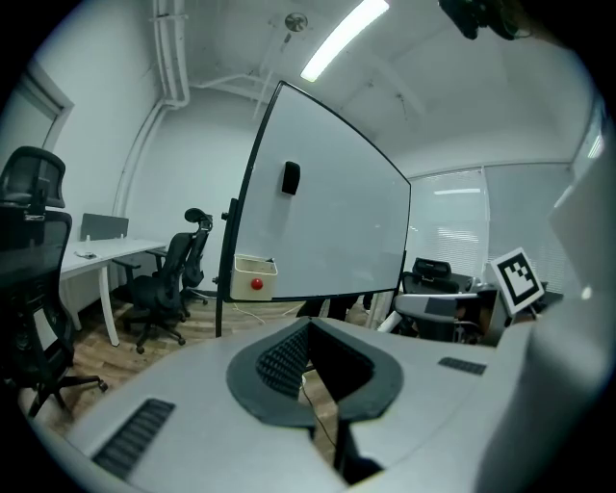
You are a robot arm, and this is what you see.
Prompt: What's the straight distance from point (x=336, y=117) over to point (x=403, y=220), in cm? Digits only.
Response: 85.7

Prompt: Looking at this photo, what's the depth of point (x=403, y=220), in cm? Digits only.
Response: 100.3

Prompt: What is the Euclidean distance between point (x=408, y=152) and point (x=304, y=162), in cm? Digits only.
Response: 264.4

